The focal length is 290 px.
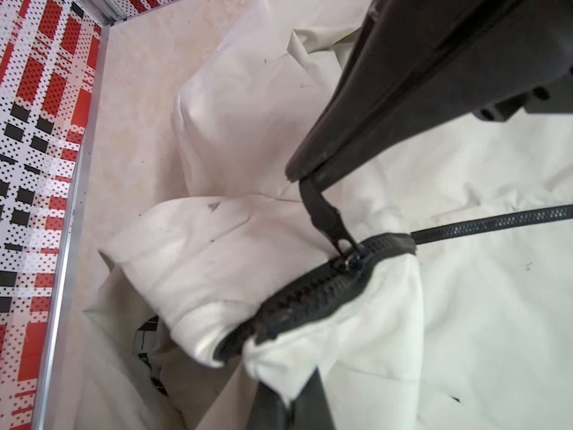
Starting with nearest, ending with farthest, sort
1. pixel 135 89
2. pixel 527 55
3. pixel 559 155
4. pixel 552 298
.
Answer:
pixel 527 55
pixel 552 298
pixel 559 155
pixel 135 89

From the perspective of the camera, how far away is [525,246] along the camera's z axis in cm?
25.6

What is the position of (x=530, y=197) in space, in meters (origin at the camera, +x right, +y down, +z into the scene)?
(0.223, -0.016, 0.262)

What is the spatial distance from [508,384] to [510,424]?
0.087 feet

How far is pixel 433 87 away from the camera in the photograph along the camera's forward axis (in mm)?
77

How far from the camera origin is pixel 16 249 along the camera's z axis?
0.40 metres

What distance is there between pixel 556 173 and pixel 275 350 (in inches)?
12.57

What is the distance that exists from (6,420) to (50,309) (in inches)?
4.78

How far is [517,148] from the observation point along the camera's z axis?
278mm

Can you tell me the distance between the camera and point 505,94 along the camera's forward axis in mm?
73

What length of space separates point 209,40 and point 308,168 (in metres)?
0.44

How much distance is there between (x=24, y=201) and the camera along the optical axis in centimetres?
41.6

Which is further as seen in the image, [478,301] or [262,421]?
[478,301]

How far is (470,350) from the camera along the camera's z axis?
25.0cm

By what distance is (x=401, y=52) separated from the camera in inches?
2.95

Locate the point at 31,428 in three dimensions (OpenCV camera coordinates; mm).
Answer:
(-321, 250, 375)

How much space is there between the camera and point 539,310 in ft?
0.80

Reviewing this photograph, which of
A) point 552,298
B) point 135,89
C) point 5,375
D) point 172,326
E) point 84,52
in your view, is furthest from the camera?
point 84,52

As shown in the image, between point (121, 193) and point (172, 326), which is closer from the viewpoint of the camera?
point (172, 326)

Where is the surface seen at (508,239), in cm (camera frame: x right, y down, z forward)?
(20.0, 2.0, 26.0)

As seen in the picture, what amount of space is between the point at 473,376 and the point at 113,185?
0.47m
